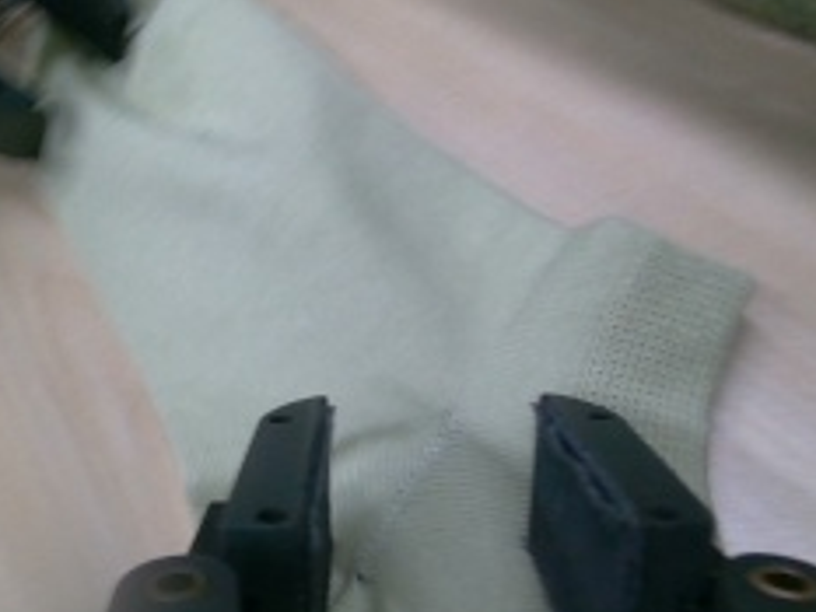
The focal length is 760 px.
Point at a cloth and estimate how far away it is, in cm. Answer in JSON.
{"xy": [313, 264], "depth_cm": 14.5}
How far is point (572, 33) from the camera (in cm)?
15.0
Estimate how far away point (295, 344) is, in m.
0.138
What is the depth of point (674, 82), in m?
0.137
